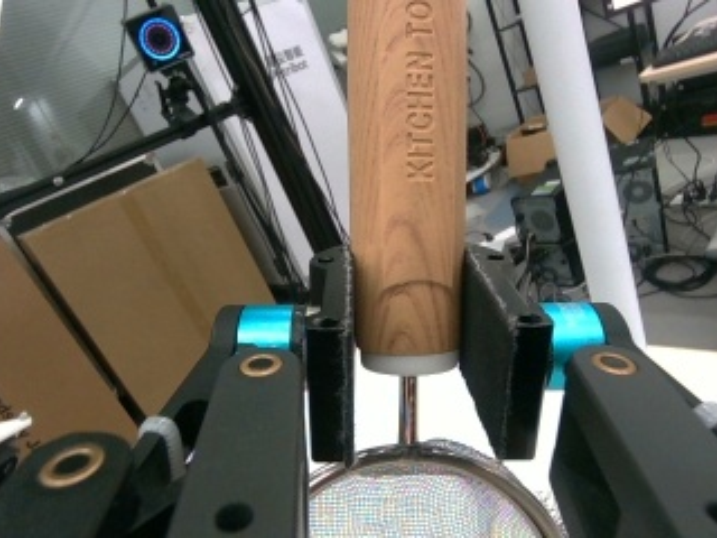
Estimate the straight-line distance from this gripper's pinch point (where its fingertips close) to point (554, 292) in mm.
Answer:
1634

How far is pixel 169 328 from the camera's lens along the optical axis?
2.004 meters

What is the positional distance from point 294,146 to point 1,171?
1.815 metres

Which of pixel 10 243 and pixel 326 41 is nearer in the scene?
pixel 10 243

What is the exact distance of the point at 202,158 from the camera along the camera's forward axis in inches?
90.41

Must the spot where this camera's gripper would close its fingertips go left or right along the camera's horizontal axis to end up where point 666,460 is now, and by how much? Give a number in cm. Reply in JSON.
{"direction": "right", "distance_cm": 2.2}

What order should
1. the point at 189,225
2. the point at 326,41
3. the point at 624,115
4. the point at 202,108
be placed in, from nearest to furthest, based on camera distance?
1. the point at 202,108
2. the point at 189,225
3. the point at 624,115
4. the point at 326,41

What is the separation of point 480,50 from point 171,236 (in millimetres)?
2282

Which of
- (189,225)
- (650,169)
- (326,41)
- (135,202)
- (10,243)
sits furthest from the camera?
(326,41)

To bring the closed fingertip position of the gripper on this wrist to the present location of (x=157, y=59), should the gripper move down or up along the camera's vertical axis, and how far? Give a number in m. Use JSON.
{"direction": "up", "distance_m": 0.522}

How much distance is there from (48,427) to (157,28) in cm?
143.4

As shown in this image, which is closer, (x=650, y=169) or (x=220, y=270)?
(x=650, y=169)

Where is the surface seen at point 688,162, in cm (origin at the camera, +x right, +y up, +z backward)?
(147.3, 47.5, -216.1)

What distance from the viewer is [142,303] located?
193.7cm

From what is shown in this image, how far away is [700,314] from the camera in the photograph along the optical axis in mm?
1336

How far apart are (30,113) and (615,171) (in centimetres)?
267.7

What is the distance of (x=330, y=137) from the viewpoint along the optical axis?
250.5 centimetres

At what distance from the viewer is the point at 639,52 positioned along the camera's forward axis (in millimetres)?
2498

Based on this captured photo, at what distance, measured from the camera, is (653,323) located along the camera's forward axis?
4.569 feet

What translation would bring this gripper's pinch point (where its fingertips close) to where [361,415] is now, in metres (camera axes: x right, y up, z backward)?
(-0.005, -0.148, -0.399)

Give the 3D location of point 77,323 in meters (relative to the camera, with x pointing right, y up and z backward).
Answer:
(-1.055, -0.206, -1.813)

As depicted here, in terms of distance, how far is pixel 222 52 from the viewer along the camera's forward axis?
4.477 feet

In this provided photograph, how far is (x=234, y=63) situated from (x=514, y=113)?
2.302m

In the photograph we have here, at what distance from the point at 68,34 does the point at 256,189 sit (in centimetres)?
188.9

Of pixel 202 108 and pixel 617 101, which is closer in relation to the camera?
pixel 202 108

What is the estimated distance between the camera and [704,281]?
142.4 centimetres

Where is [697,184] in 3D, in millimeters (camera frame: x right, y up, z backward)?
(1285, 318, -1837)
